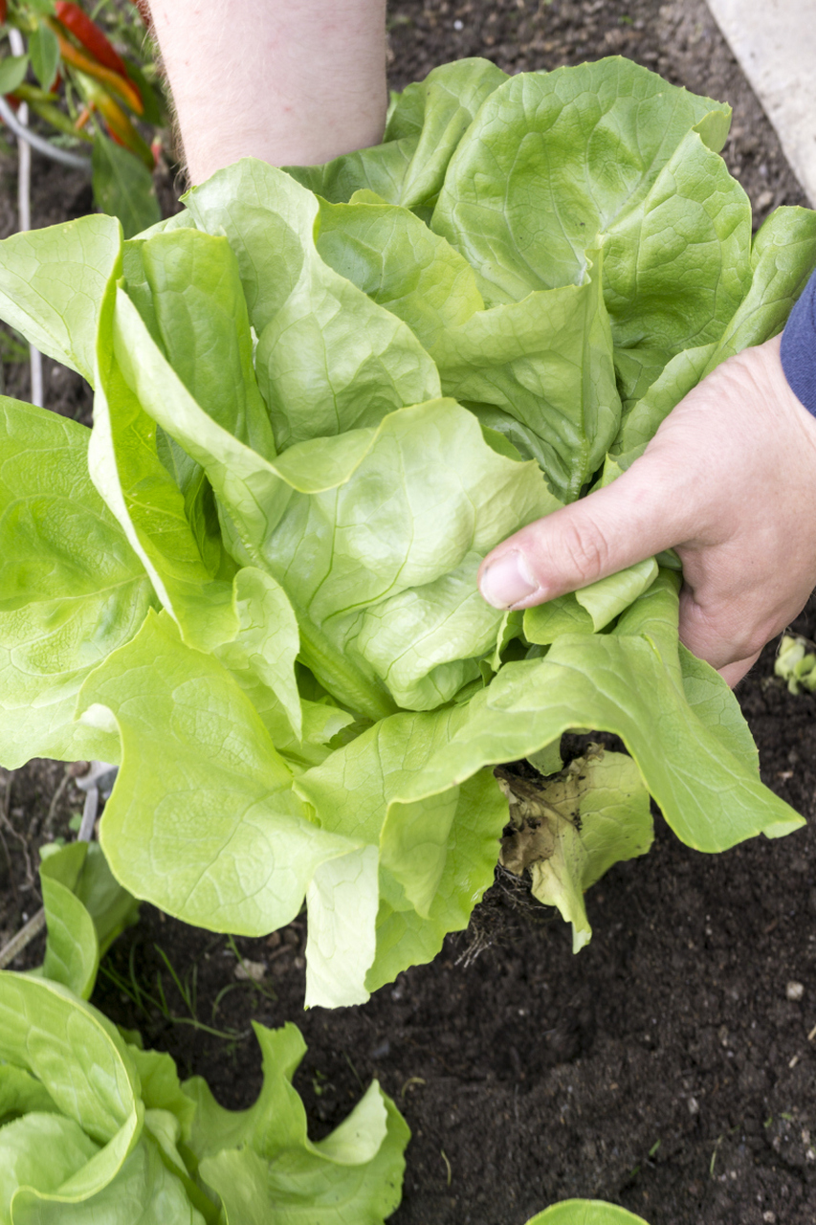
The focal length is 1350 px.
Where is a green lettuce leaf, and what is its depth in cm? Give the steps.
Pixel: (628, 711)
Edges: (492, 685), (800, 821)
Apparent span = √((800 - 492)² + (821 - 685)²) = 337 px
True span ≈ 10.0 cm
Depth = focal length · true span / apparent span = 1350 · 10.0 / 337 = 40.1 cm
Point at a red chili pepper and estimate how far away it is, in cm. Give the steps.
Pixel: (101, 75)
Edges: (46, 18), (143, 105)
Apparent span = √((143 - 46)² + (105 - 18)²) = 130 px
True span ≈ 8.4 cm
Depth = focal length · true span / apparent span = 1350 · 8.4 / 130 = 87.2 cm
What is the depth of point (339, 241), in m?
0.45
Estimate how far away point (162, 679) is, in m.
0.43
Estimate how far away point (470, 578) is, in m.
0.45
